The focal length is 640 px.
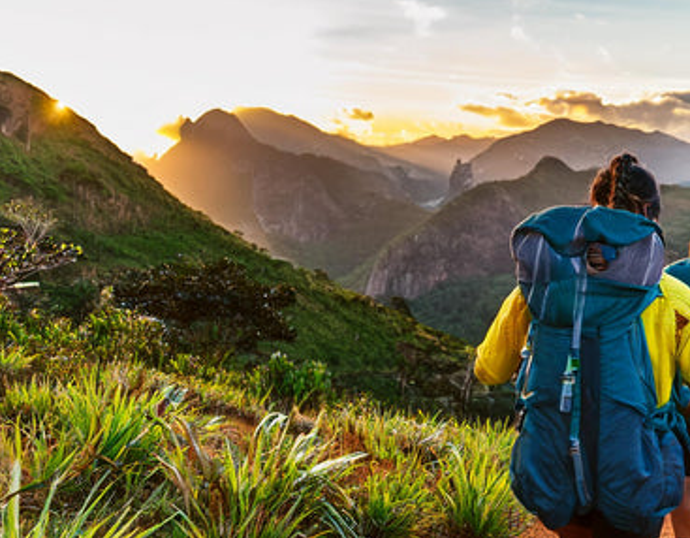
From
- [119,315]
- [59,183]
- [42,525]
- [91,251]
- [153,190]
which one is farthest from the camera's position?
[153,190]

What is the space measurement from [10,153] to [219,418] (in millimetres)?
55233

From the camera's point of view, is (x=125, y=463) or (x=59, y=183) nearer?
(x=125, y=463)

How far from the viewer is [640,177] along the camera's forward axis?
2577 mm

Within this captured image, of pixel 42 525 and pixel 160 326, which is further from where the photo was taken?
pixel 160 326

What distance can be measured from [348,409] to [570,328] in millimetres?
4214

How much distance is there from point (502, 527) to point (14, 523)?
3176 millimetres

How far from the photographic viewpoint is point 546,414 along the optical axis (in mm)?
2361

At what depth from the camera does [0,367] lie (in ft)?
17.1

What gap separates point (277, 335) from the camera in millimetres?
20116

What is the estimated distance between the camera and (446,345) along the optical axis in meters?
52.8

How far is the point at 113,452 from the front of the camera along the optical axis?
3678 millimetres

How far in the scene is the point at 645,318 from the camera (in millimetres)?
2481

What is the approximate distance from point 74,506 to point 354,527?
60.1 inches

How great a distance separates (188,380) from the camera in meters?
6.57

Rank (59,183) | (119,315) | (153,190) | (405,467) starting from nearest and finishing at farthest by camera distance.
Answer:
(405,467), (119,315), (59,183), (153,190)

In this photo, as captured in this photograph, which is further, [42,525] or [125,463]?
[125,463]

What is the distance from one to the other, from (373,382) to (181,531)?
33685 mm

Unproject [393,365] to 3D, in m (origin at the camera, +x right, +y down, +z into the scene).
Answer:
(3.28, 6.41, 43.43)

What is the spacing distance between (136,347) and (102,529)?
494 centimetres

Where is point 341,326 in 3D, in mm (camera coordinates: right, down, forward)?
(-260, 4109, 47117)

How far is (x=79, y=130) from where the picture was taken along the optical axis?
68.0 m

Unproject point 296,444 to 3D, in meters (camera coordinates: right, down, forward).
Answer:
(-0.29, 1.04, 3.89)
